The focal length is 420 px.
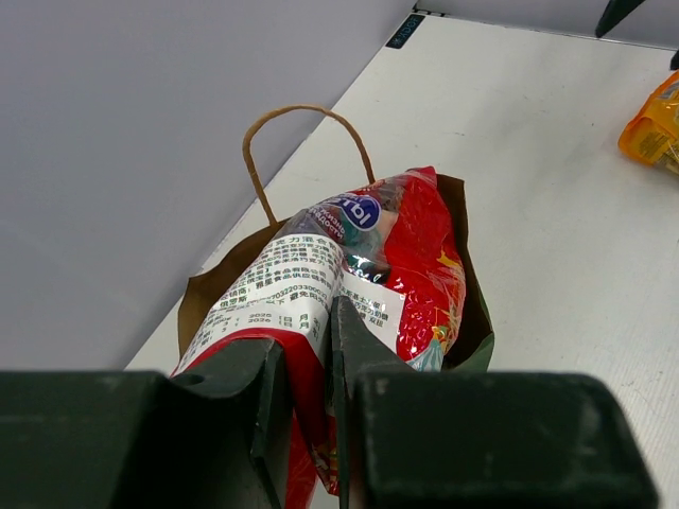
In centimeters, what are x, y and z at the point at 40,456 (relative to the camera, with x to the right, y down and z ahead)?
(-2.2, 1.5, 3.1)

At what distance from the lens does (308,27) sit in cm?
62.5

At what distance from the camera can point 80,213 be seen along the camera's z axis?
17.75 inches

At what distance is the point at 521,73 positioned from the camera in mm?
691

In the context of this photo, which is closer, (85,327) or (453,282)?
(453,282)

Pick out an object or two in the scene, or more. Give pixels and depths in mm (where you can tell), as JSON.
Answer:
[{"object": "string handle", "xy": [302, 106]}, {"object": "white printed label", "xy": [281, 281], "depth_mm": 129}]

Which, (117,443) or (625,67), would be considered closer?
(117,443)

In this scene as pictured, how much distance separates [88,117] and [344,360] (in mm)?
446

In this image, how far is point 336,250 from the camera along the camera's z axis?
163 millimetres

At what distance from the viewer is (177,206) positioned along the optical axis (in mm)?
563

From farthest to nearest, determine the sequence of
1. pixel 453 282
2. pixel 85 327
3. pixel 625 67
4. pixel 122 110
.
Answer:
pixel 625 67 > pixel 85 327 > pixel 122 110 > pixel 453 282

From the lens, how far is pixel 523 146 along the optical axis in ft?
2.023

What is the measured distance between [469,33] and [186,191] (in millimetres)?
599

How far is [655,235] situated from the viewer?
0.509 m

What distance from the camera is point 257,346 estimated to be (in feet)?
0.315

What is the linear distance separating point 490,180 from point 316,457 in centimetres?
56.1

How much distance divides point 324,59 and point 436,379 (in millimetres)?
735

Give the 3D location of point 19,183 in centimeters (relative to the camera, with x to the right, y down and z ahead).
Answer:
(-29.5, -7.1, 39.0)
